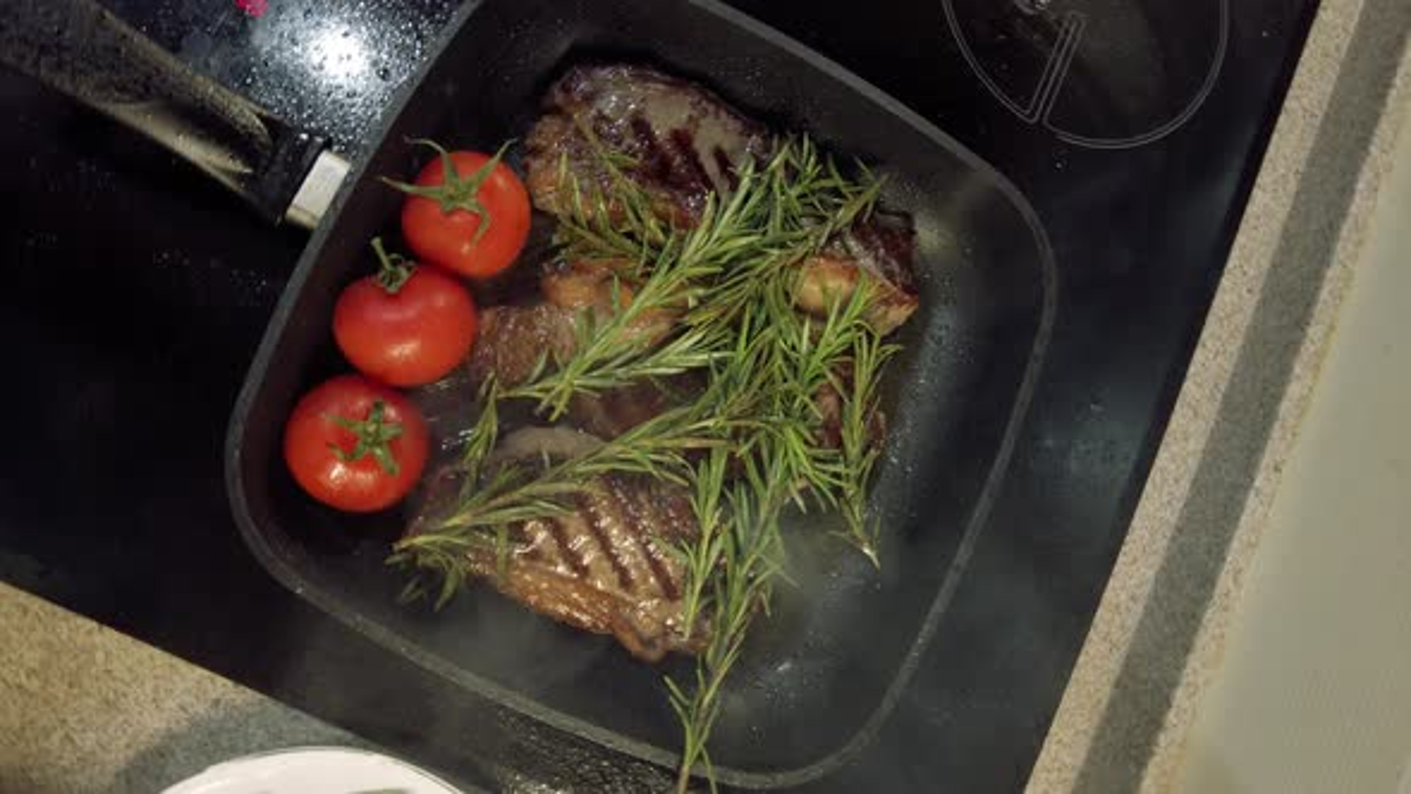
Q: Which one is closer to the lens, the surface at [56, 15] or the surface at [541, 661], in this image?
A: the surface at [56, 15]
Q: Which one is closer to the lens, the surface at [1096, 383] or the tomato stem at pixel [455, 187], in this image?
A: the tomato stem at pixel [455, 187]
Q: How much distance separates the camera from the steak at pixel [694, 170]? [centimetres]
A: approximately 65.2 cm
